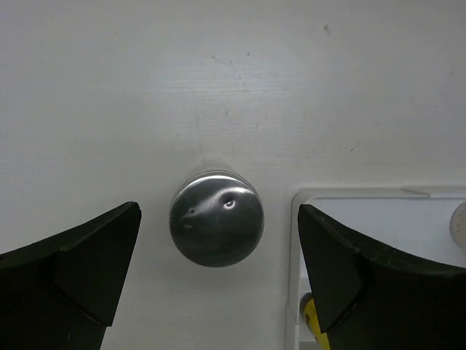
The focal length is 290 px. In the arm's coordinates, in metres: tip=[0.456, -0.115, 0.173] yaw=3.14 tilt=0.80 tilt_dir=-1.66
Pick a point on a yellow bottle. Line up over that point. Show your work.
Yellow bottle: at (308, 306)
Where the gripper would land: (216, 204)
Error right in the image ≈ 0.108 m
Error up in the image ≈ -0.141 m
Image right, in the arm's axes = (cos(yaw), sin(yaw)) = (cos(3.14), sin(3.14)) = (-1.000, 0.002)
Image up, in the arm's axes = (-sin(yaw), cos(yaw)) = (-0.002, -1.000)
Move = error right × image right + error up × image up = 0.108 × (-1.000, 0.002) + (-0.141) × (-0.002, -1.000) = (-0.108, 0.141) m
Goal = tip + move = (0.456, -0.115) + (-0.108, 0.141) = (0.348, 0.026) m
Distance to move = √((-0.108)² + 0.141²) = 0.178 m
Lined up before the move (within 0.02 m)? 0.178 ≥ 0.02, so no
